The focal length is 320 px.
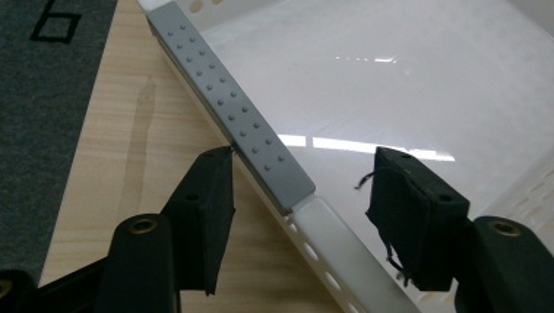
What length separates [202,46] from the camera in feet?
0.392

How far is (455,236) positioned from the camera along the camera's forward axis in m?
0.073

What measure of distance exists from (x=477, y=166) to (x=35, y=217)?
998 millimetres

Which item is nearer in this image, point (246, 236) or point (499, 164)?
point (246, 236)

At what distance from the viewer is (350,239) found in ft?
0.297

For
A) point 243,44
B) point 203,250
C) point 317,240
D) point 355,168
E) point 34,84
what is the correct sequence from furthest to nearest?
point 34,84 → point 243,44 → point 355,168 → point 317,240 → point 203,250

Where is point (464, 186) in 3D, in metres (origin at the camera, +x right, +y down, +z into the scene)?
(0.114, 0.018, 0.192)

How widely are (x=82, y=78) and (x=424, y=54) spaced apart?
1104mm

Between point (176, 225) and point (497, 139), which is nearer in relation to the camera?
point (176, 225)

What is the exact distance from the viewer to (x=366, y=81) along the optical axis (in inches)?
8.56

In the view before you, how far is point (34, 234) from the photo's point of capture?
808 millimetres

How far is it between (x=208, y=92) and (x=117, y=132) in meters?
0.103

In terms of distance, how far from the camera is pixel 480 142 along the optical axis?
206 mm

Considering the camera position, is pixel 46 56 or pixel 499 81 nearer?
pixel 499 81

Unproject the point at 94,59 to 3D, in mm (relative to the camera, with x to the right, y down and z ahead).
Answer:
(-615, -327, 1063)

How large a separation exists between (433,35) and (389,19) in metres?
0.036

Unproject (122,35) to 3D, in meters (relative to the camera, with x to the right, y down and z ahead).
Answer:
(-0.105, -0.082, 0.214)

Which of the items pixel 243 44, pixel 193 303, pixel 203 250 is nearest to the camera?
pixel 203 250

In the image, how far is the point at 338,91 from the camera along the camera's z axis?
211 millimetres

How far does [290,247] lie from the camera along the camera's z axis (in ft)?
0.559

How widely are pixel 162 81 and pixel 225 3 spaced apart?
68 mm

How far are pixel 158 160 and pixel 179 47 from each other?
82mm

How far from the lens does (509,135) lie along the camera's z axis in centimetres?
21.1
